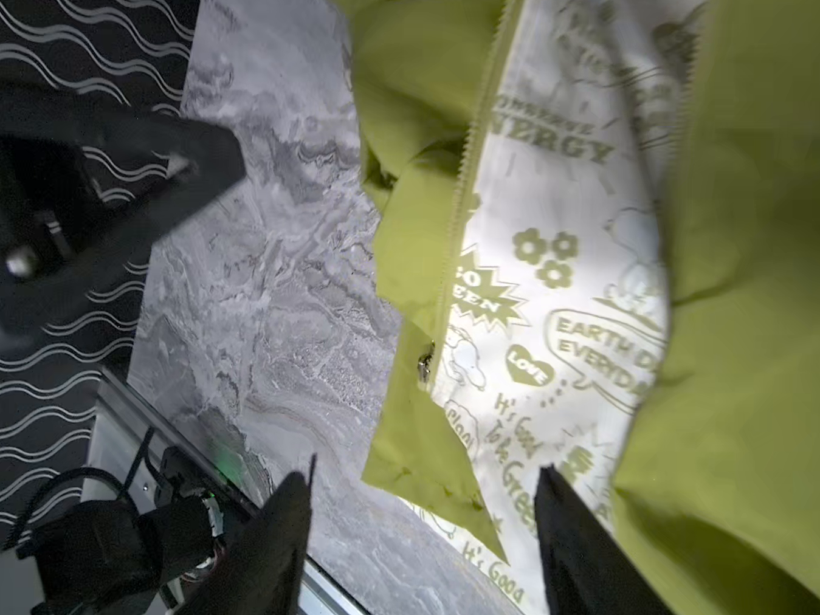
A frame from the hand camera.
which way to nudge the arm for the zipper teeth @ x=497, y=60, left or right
Right
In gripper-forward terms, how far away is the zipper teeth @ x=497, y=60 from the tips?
Approx. 148 mm
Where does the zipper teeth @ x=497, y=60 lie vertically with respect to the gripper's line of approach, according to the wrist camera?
Up 80 mm
